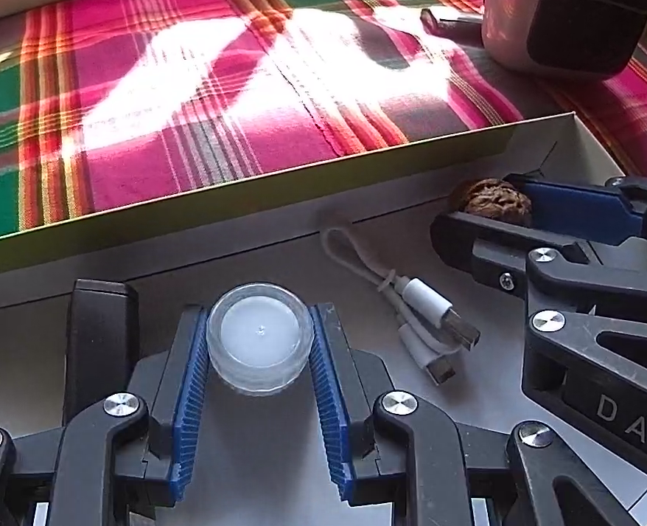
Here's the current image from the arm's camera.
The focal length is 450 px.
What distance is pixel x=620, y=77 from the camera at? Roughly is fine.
265 millimeters
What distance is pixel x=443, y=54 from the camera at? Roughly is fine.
228 millimeters
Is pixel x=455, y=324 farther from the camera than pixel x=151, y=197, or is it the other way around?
pixel x=151, y=197
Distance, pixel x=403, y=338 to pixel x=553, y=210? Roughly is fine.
69 millimeters
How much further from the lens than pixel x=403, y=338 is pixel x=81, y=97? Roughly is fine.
35 millimeters
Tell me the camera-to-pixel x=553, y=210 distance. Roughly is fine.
146 millimeters
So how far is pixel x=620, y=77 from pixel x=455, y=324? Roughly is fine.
272 millimeters
